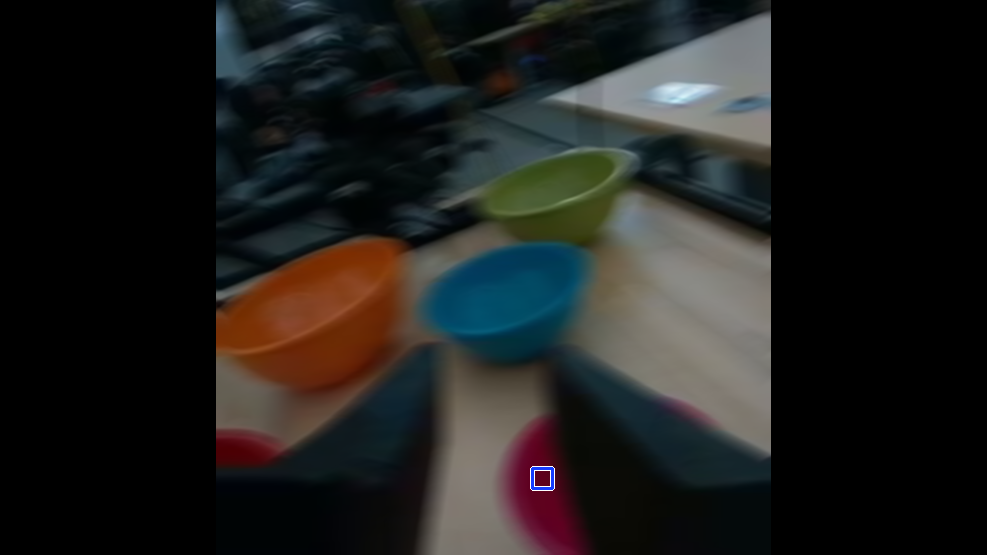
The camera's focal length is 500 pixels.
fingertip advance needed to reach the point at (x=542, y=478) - 0.138 m
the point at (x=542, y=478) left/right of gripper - right
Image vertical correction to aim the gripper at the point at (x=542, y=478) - down
